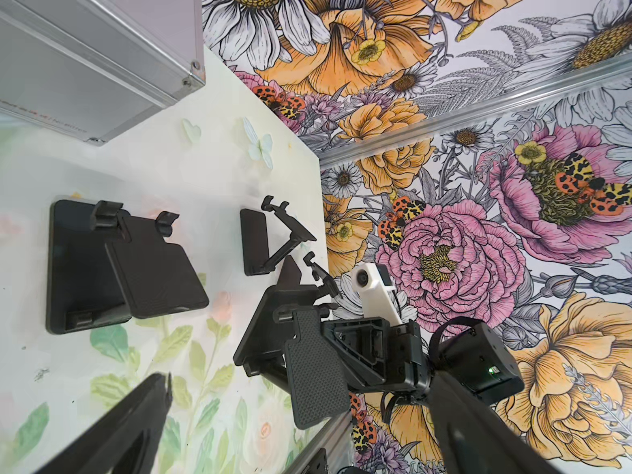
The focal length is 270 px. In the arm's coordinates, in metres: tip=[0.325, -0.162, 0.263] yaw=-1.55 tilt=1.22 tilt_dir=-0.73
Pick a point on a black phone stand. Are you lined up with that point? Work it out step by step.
Black phone stand: pixel (119, 274)
Going straight down, the gripper lands at: (9, 354)
Offset right in the image: about 0.020 m
Offset up in the image: about 0.054 m
Image right, in the arm's axes = (cos(yaw), sin(yaw)) = (cos(-1.55), sin(-1.55)) = (0.021, -1.000)
Image up, in the arm's axes = (-sin(yaw), cos(yaw)) = (1.000, 0.021)
Move = offset right * image right + offset up * image up = 0.020 * (0.021, -1.000) + 0.054 * (1.000, 0.021) = (0.054, -0.019) m
Goal = tip + move = (0.325, -0.162) + (0.054, -0.019) = (0.379, -0.181) m
Length of the move = sqrt(0.054^2 + (-0.019)^2) = 0.057 m
Lined up (within 0.02 m)? 0.057 >= 0.02, so no
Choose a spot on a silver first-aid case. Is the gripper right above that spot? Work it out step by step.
Silver first-aid case: pixel (81, 66)
Going straight down, the gripper lands at: (9, 354)
Offset right in the image: about -0.033 m (as if seen from straight overhead; perspective puts the point's pixel right of the landing spot)
Offset up in the image: about 0.182 m
Image right, in the arm's axes = (cos(yaw), sin(yaw)) = (cos(-1.55), sin(-1.55)) = (0.021, -1.000)
Image up, in the arm's axes = (-sin(yaw), cos(yaw)) = (1.000, 0.021)
Move = offset right * image right + offset up * image up = -0.033 * (0.021, -1.000) + 0.182 * (1.000, 0.021) = (0.181, 0.037) m
Goal = tip + move = (0.325, -0.162) + (0.181, 0.037) = (0.506, -0.125) m
Length of the move = sqrt(0.181^2 + 0.037^2) = 0.185 m
Lined up (within 0.02 m)? 0.185 >= 0.02, so no
